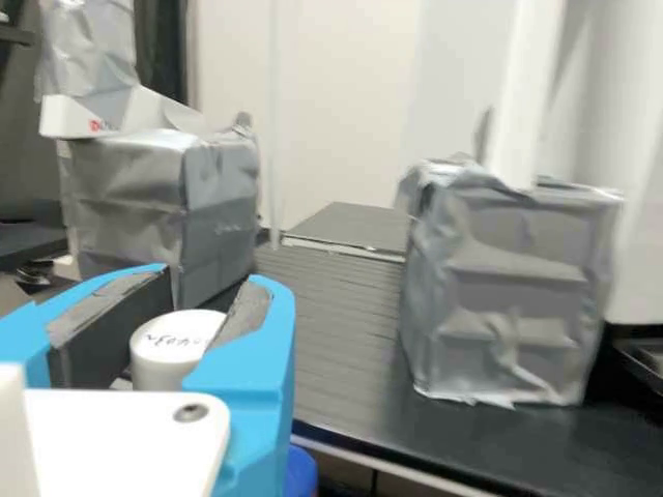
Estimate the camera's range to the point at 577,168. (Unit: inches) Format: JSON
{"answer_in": 10.7}
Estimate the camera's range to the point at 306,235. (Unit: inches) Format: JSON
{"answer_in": 20.5}
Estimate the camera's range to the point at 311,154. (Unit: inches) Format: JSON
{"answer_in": 43.9}
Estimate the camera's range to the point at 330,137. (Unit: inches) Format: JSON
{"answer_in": 42.7}
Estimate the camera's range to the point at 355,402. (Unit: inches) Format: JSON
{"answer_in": 9.2}
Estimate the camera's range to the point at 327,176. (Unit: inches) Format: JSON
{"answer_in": 43.9}
